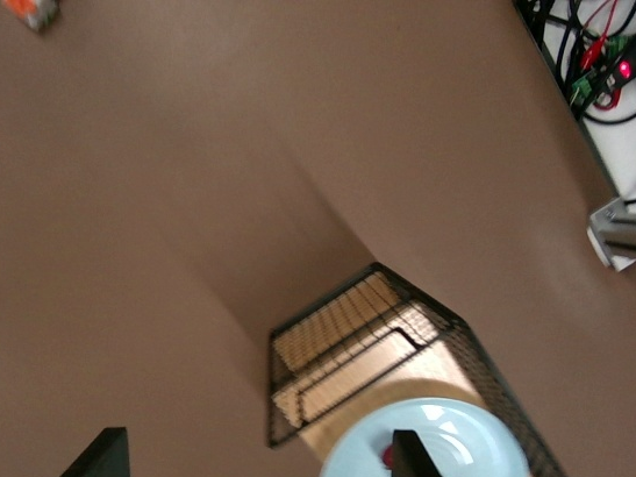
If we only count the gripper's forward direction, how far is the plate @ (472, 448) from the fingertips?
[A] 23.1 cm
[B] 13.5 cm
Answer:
A
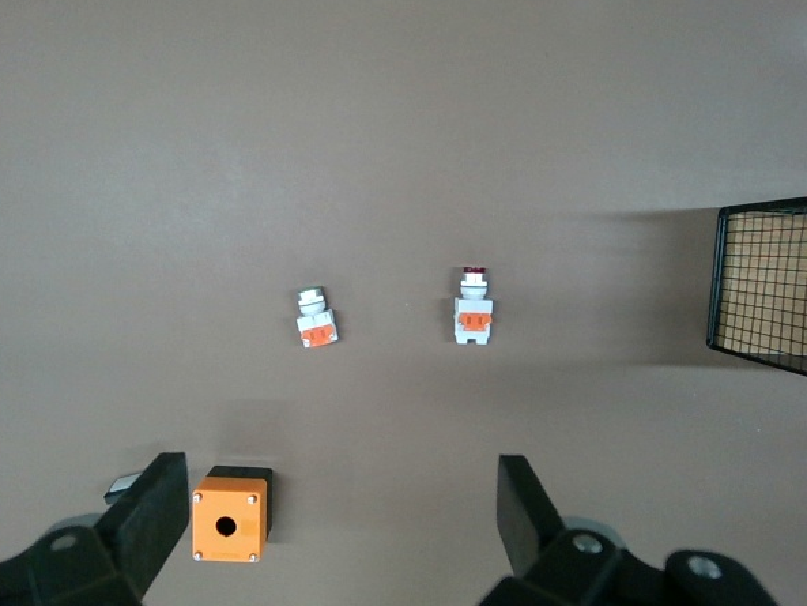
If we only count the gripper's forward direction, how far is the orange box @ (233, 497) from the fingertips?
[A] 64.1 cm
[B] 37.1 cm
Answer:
B
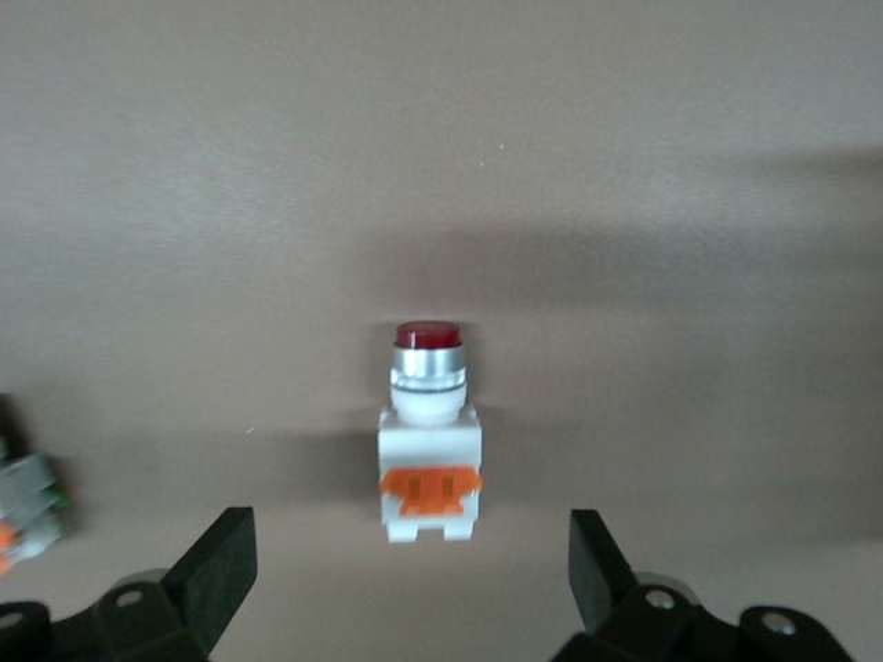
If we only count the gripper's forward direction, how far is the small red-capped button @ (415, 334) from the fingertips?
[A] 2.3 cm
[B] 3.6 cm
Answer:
B
